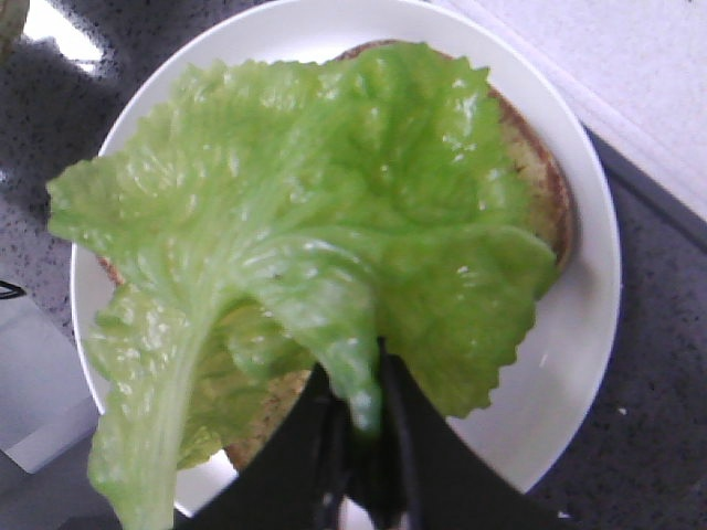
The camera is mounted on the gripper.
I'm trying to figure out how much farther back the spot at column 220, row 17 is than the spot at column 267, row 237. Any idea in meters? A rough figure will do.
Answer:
0.10 m
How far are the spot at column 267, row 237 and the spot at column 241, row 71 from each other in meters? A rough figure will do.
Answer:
0.05 m
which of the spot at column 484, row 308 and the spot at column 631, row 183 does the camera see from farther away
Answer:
The spot at column 631, row 183
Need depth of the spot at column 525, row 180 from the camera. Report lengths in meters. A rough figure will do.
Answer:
0.16 m
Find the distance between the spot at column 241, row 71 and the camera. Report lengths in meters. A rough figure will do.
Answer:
0.13 m
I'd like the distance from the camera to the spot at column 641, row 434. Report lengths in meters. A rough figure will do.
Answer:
0.18 m
